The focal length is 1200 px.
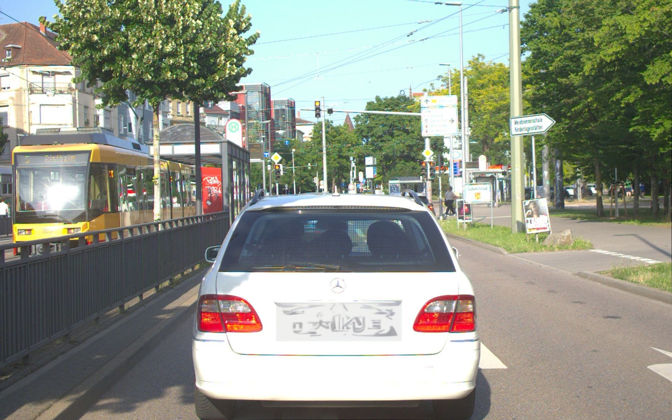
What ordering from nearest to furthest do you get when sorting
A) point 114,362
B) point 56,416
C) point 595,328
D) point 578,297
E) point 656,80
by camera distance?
point 56,416 < point 114,362 < point 595,328 < point 578,297 < point 656,80

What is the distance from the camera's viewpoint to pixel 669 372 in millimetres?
9962

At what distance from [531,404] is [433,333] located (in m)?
2.18

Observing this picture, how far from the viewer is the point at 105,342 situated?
1114 cm

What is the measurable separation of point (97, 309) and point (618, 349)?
502 centimetres

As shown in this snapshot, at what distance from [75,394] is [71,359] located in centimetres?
176

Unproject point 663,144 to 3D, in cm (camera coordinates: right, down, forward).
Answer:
(1046, -195, 3805)

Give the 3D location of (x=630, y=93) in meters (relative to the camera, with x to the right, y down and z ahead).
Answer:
(9.48, -3.56, 38.35)

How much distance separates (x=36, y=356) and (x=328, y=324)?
11.5 ft

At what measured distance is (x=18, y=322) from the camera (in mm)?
8760

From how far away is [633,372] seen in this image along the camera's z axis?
10016 millimetres

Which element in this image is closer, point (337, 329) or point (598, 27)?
point (337, 329)

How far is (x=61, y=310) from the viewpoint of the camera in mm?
10168

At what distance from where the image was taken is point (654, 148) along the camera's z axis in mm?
38369

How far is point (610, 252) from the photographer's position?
27.3 m

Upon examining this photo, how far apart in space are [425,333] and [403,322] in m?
0.13

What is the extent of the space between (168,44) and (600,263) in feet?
33.7

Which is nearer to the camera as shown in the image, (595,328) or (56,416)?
(56,416)

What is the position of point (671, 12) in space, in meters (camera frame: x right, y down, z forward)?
(9.56, -5.45, 34.00)

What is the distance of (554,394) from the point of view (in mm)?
8992

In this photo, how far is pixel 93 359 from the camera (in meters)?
9.94

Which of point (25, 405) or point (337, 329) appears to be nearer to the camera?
point (337, 329)

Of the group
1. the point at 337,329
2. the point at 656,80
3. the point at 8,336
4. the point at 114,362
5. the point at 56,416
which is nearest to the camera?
the point at 337,329
